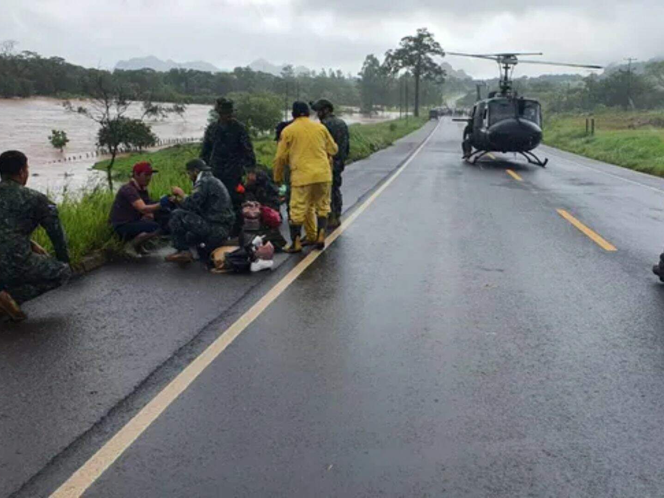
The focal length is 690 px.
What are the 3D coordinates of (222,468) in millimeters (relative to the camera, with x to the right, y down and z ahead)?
(-535, 1072, 3376)

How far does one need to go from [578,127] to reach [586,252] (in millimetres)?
53456

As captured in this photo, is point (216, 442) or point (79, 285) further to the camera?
point (79, 285)

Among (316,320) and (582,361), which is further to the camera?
(316,320)

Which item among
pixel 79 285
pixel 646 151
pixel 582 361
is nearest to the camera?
pixel 582 361

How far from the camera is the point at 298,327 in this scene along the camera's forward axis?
19.0 ft

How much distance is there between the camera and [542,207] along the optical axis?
13.6 metres

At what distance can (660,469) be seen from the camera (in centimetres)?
340

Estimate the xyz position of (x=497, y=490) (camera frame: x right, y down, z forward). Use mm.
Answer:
(772, 1129, 3197)

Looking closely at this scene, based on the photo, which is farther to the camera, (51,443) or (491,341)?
(491,341)

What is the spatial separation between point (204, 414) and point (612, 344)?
3265 millimetres

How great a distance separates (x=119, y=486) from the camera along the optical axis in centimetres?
322

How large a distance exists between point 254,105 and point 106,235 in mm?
61465

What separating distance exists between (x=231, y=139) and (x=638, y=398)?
669cm

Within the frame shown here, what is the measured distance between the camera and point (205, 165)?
842cm

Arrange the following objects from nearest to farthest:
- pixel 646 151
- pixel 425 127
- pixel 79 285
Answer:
pixel 79 285 → pixel 646 151 → pixel 425 127

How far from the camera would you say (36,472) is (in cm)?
335

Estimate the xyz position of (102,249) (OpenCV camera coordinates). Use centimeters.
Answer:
(-280, 0, 845)

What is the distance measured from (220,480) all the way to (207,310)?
10.3 ft

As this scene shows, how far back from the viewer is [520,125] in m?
22.8

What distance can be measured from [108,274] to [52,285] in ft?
5.32

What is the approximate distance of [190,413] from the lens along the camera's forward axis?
404cm

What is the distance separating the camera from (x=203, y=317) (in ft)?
19.8
